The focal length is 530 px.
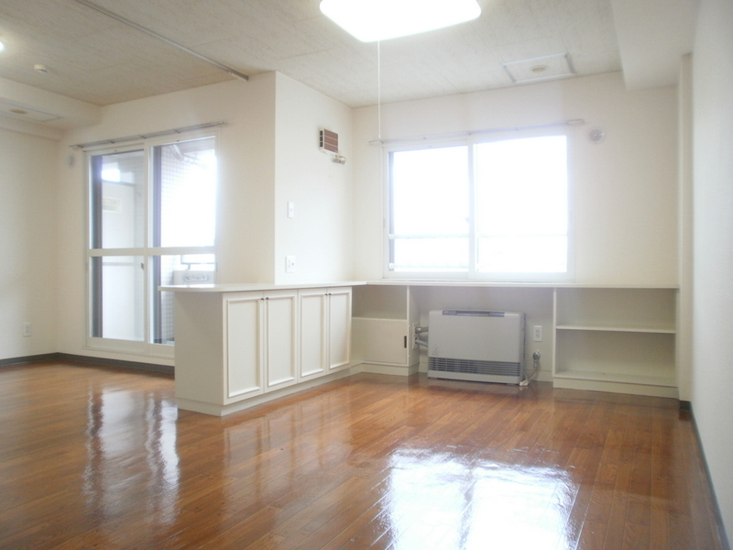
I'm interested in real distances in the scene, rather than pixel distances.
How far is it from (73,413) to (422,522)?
107 inches

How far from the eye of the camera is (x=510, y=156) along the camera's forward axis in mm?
4867

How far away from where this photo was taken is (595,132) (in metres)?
4.48

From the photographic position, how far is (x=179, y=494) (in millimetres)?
2270

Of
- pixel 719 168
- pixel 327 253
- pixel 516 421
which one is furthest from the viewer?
pixel 327 253

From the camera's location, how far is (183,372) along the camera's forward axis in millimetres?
3717

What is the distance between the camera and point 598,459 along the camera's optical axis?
2.71 m

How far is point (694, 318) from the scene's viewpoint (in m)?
3.38

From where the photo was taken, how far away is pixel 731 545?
167 cm

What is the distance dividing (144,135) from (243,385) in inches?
115

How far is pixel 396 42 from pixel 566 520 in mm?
3193

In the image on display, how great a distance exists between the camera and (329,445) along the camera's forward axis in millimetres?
2945

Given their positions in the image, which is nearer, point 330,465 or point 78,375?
point 330,465

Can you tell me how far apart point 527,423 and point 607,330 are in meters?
1.31

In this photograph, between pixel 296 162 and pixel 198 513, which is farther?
pixel 296 162

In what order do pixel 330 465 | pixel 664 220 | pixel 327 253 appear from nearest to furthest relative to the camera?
pixel 330 465 < pixel 664 220 < pixel 327 253

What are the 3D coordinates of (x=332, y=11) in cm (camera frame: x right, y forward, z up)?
(-20, 315, 155)

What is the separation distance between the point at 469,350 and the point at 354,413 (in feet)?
5.04

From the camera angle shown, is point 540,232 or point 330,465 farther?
point 540,232

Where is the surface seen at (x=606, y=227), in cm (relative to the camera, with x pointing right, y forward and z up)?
(200, 447, 39)

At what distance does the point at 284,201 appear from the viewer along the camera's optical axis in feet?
14.7

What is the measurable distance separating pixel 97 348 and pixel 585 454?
16.1 feet

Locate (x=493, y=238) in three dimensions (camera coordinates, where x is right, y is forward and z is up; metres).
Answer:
(1.17, 4.95, 0.33)
